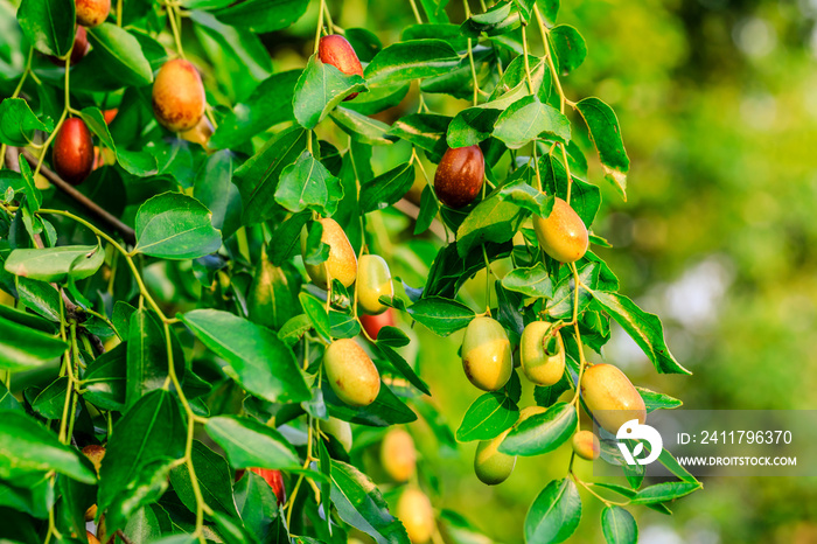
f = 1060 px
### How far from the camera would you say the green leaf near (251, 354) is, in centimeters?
37.7

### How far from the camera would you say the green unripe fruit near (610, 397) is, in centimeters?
39.7

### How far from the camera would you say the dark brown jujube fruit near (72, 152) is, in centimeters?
48.3

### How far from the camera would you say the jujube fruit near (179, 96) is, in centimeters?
49.8

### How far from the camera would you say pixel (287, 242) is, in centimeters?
42.6

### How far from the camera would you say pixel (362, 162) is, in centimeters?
50.2

